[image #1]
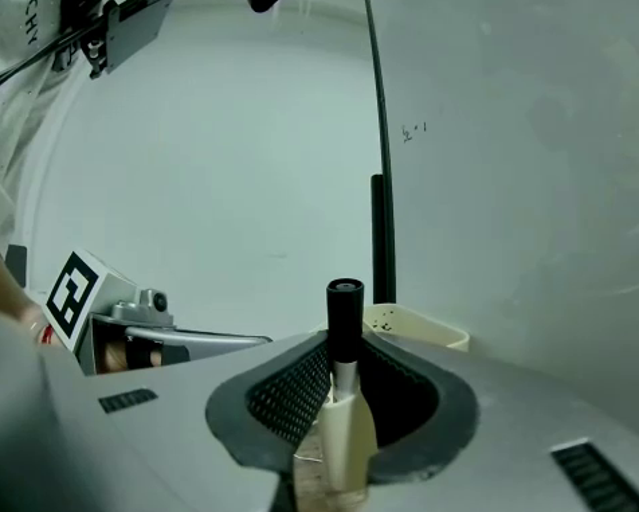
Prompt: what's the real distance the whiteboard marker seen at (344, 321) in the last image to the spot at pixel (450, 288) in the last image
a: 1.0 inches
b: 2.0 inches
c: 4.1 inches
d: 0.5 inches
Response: c

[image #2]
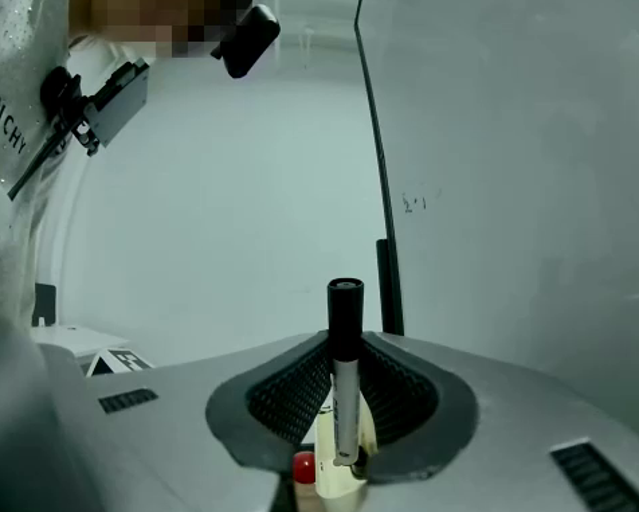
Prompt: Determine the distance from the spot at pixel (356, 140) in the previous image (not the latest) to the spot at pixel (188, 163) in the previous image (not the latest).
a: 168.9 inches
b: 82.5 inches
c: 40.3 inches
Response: c

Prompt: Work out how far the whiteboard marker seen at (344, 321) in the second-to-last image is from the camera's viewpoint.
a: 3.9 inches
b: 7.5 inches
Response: a

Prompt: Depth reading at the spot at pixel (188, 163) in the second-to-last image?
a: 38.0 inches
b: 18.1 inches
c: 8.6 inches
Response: a

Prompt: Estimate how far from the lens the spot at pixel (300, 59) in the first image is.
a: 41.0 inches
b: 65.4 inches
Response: a

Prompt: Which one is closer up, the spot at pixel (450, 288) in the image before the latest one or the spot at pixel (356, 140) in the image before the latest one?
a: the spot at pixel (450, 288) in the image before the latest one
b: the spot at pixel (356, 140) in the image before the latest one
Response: a

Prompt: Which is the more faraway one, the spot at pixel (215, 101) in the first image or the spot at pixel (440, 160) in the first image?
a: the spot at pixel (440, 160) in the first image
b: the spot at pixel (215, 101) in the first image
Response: b

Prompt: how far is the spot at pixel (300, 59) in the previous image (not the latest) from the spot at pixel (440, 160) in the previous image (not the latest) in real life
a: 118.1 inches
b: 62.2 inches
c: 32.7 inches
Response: b

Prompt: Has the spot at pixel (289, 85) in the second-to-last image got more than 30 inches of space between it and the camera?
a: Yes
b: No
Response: a

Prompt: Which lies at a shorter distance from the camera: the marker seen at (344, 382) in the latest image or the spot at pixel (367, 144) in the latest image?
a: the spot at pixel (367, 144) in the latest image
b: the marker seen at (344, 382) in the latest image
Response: b

